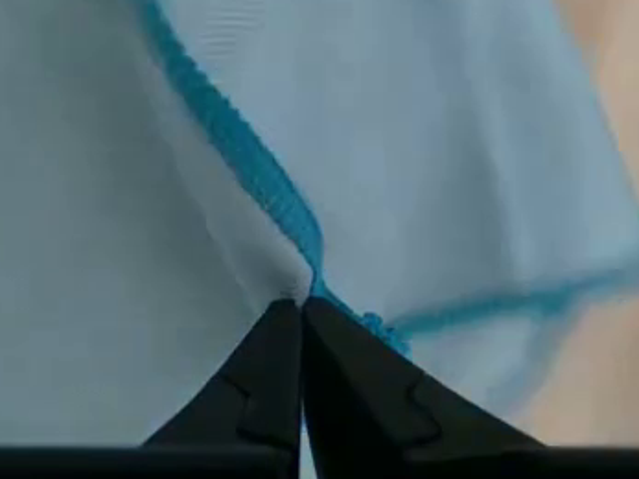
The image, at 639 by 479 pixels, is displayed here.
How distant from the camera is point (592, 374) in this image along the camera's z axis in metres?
0.184

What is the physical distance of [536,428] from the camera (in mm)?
179

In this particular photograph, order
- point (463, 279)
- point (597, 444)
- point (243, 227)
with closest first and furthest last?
1. point (243, 227)
2. point (463, 279)
3. point (597, 444)

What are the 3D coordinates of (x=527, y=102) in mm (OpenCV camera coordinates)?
(51, -35, 157)

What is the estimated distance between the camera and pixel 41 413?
0.119 meters

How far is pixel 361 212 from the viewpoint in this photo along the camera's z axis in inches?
5.63

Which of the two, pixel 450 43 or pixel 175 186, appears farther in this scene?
pixel 450 43

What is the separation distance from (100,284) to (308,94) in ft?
0.200

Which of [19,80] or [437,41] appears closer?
[19,80]

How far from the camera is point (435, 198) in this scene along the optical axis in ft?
0.496

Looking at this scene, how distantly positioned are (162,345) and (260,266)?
1.09 inches

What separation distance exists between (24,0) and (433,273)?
111 mm

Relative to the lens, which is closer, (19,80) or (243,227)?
(19,80)

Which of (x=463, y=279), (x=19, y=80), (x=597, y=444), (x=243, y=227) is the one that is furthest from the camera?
(x=597, y=444)

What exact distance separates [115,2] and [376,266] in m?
0.083

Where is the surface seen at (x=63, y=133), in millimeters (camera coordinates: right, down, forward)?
(-50, -21, 111)

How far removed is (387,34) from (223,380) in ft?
0.313

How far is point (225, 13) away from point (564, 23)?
0.090 meters

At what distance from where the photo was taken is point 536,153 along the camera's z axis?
161 millimetres

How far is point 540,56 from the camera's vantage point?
0.155 meters

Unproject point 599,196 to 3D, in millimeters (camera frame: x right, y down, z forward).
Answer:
(75, -12, 172)

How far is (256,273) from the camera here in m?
0.134

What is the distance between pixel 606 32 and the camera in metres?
0.165
